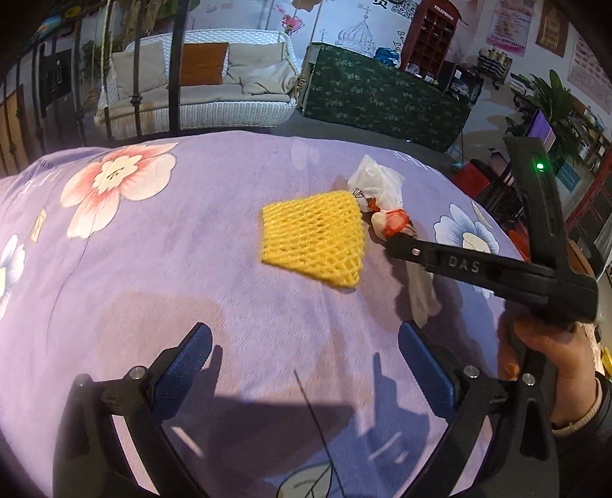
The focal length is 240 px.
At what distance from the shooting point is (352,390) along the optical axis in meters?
0.131

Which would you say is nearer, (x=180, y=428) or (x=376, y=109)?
(x=180, y=428)

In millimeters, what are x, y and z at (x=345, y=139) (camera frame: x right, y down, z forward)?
(299, -931, 1661)

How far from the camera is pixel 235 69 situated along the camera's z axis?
1074 millimetres

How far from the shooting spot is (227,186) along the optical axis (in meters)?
0.205

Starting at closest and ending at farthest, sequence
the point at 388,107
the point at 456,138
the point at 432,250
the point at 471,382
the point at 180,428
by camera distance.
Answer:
the point at 471,382 < the point at 180,428 < the point at 432,250 < the point at 388,107 < the point at 456,138

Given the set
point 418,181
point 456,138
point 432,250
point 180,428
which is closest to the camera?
point 180,428

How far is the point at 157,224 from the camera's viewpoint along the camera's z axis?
169 millimetres

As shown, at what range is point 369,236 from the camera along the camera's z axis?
21.7 cm

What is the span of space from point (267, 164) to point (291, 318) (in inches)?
6.42

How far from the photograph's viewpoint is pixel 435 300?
194mm

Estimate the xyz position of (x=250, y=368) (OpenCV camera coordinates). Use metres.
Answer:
(-0.034, 0.066, 0.127)

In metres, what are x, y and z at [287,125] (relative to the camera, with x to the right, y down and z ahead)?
(-0.158, -1.045, 1.634)

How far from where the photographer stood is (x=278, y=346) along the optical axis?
0.140 m

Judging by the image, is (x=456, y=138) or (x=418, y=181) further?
(x=456, y=138)

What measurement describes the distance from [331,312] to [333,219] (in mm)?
79

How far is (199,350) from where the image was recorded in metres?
0.095

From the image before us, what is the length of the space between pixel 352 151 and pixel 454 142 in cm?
286.1

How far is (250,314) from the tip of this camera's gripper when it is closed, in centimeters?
4.1

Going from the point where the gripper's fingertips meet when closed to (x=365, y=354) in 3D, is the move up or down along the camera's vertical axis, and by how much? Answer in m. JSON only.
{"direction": "down", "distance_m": 0.032}

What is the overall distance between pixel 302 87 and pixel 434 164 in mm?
1440

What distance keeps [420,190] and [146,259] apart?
1.050 feet

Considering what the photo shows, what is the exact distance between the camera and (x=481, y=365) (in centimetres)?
15.9

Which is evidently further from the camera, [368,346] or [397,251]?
[397,251]

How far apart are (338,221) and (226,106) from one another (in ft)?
3.487

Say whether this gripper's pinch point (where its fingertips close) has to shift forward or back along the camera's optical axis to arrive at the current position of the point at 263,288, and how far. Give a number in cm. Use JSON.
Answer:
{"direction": "forward", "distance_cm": 3.3}

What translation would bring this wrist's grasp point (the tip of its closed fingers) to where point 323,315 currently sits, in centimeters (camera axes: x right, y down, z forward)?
(1.2, 0.5, 3.1)
